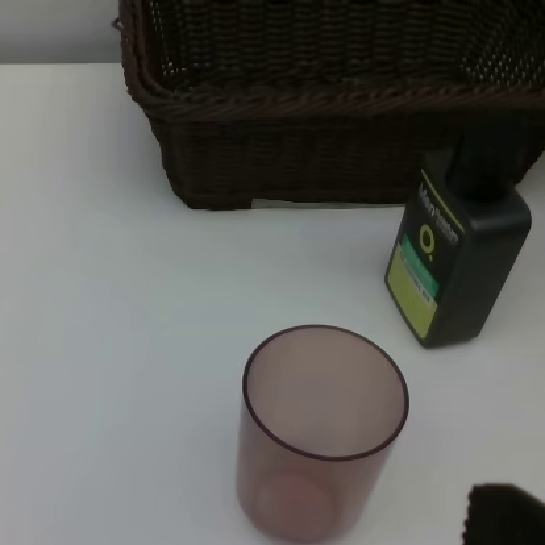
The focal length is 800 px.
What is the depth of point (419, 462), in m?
0.41
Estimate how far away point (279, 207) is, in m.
0.54
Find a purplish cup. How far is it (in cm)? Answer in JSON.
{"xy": [321, 435], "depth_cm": 39.7}
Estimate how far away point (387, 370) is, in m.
0.34
